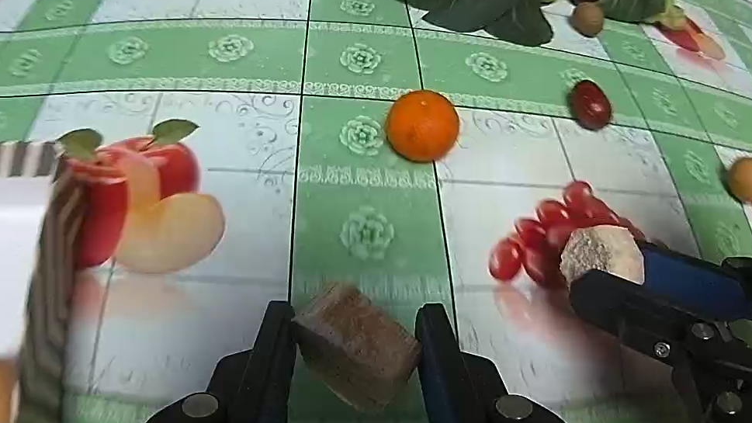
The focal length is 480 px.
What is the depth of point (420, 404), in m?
0.147
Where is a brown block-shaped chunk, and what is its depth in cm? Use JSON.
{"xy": [358, 355], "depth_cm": 10.6}
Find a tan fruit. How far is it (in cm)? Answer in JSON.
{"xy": [748, 179], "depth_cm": 20.2}
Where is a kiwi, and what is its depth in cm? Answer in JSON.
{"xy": [587, 18], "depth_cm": 27.2}
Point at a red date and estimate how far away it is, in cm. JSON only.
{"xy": [590, 102], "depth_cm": 21.8}
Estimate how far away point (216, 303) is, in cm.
16.0
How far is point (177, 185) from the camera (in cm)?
18.6
